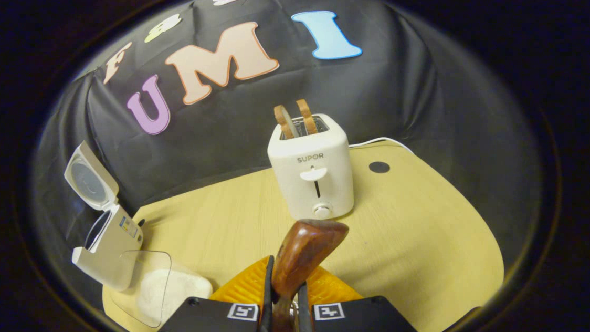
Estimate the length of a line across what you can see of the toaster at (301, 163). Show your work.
True span ~ 11.6 cm
Opposite edges: (272, 167), (349, 157)
Span in the image = sqrt((349 - 272)**2 + (167 - 157)**2) = 78 px
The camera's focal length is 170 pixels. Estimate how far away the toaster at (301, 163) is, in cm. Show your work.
Depth = focal length * true span / span in the image = 170 * 11.6 / 78 = 25.3 cm
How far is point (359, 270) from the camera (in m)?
0.206
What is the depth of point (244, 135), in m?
0.572
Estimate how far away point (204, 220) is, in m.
0.413
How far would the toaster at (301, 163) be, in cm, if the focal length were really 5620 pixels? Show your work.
Depth = focal length * true span / span in the image = 5620 * 11.6 / 78 = 835.8 cm
